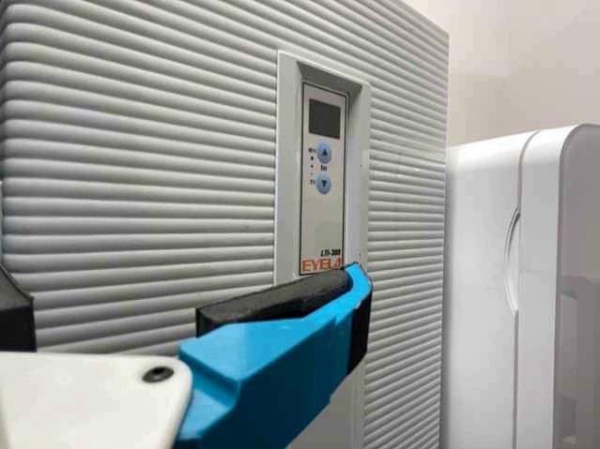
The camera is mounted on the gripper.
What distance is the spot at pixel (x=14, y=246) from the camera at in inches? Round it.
5 inches
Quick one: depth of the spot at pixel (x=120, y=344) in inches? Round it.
6 inches
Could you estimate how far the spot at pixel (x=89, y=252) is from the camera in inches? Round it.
5 inches
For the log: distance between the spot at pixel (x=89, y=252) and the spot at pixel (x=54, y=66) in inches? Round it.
2 inches
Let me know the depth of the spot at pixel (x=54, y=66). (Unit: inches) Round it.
5 inches
